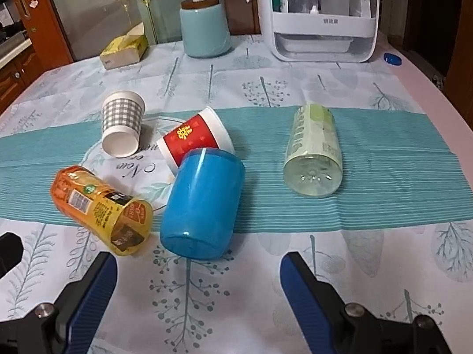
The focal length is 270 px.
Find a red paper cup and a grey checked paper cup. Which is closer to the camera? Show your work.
Red paper cup: at (195, 135), depth ≈ 30.0 cm
Grey checked paper cup: at (122, 123), depth ≈ 35.5 cm
Depths: 30.0 < 35.5
Closer: red paper cup
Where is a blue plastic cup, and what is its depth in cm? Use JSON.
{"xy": [202, 204], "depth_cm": 24.3}
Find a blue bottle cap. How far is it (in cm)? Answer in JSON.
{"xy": [392, 58], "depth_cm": 47.5}
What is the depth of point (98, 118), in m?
0.479
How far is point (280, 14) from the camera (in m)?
0.421
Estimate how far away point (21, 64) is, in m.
1.386
